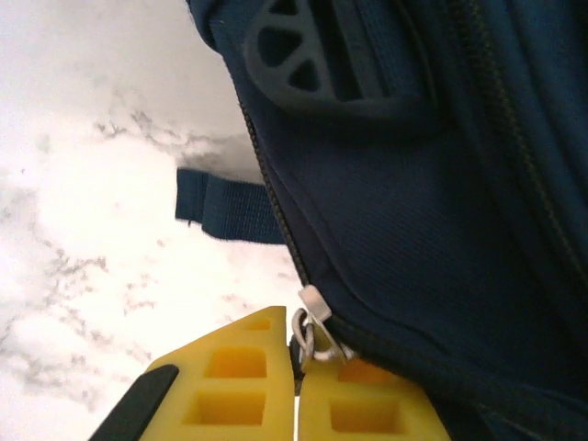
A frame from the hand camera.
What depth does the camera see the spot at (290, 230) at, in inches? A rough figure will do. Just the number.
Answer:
3
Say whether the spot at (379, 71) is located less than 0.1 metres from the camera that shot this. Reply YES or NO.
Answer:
YES
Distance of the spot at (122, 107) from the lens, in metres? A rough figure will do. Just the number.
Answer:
0.17
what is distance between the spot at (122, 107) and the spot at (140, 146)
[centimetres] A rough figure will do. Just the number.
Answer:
2
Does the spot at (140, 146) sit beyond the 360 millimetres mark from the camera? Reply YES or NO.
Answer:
NO
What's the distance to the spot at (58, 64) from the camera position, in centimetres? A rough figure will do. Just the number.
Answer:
17
